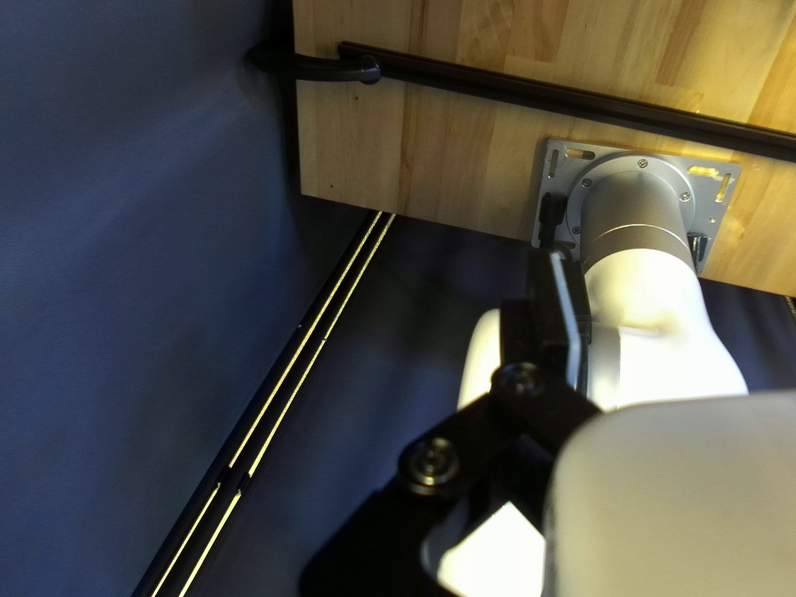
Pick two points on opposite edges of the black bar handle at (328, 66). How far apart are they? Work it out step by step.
Physical size ≈ 12.0 cm
Opposite edges: (246, 55), (381, 74)
Size in the image = √((381 − 246)² + (74 − 55)²) = 136 px
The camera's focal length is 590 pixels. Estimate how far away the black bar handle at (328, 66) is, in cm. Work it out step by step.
Depth = focal length × physical size / size in the image = 590 × 12.0 / 136 = 52.1 cm
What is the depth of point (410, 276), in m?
0.934
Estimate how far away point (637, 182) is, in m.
0.516
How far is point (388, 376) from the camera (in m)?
0.796
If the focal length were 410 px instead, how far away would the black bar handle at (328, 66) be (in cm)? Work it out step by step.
Depth = focal length × physical size / size in the image = 410 × 12.0 / 136 = 36.2 cm
